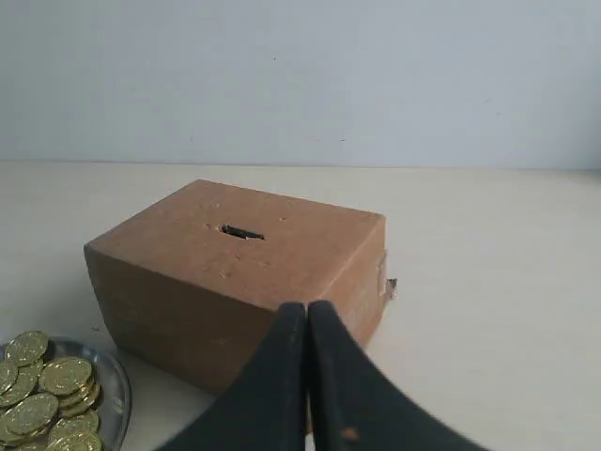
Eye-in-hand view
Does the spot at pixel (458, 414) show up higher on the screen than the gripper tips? no
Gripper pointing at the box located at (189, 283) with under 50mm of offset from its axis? no
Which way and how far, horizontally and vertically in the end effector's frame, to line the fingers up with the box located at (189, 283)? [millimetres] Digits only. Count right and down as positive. (-71, +78)
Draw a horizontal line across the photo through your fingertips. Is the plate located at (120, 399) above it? no
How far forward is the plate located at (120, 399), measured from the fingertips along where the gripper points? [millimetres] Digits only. 183
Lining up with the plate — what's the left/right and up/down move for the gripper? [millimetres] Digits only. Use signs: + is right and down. (-135, +188)
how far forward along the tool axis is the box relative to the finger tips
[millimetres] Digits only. 165
